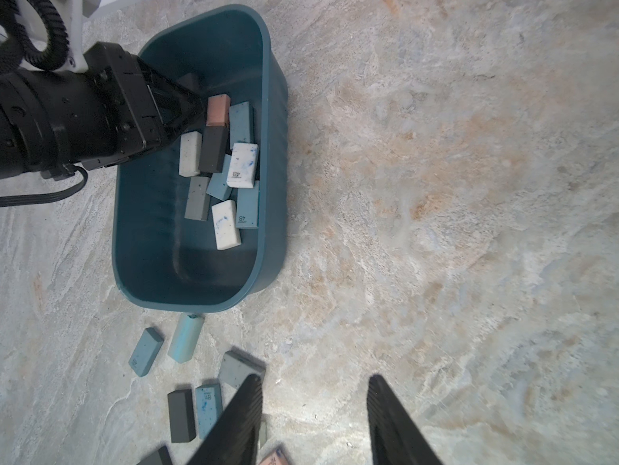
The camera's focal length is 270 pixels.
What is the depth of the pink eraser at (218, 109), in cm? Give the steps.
Physical span ≈ 3.2 cm
Opposite edges: (218, 125), (219, 95)
Span in pixels = sqrt((219 - 218)^2 + (125 - 95)^2) = 30 px
Depth = focal length * physical span / span in pixels = 270 * 3.2 / 30 = 28.8 cm
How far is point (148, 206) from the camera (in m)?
0.28
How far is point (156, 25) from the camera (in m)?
0.36
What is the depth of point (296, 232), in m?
0.26
